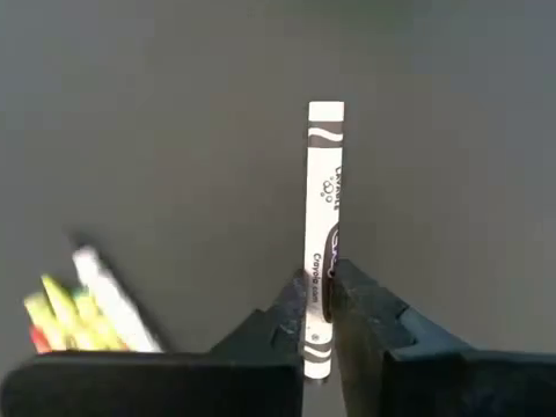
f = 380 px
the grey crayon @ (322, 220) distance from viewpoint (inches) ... 3.7
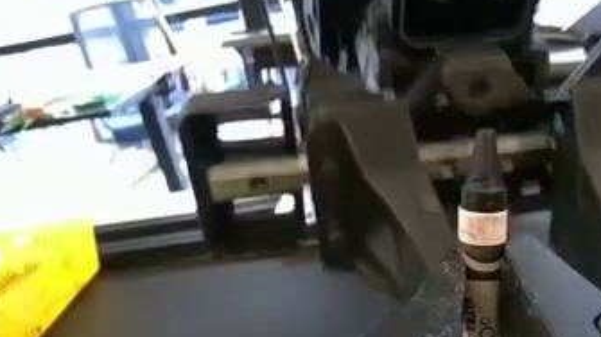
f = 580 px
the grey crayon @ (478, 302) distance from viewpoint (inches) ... 3.1
